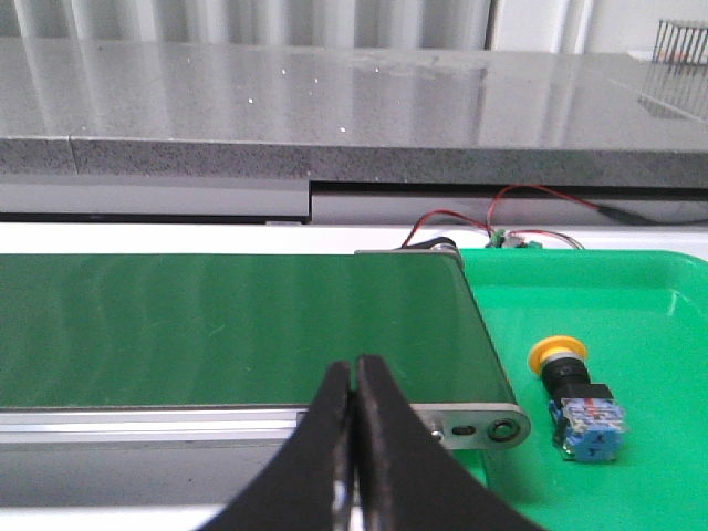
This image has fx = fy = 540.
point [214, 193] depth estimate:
57.3 centimetres.
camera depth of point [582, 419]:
31.4 centimetres.
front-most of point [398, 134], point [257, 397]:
Point [257, 397].
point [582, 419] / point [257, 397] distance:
18.5 centimetres.
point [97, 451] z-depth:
27.3 centimetres.
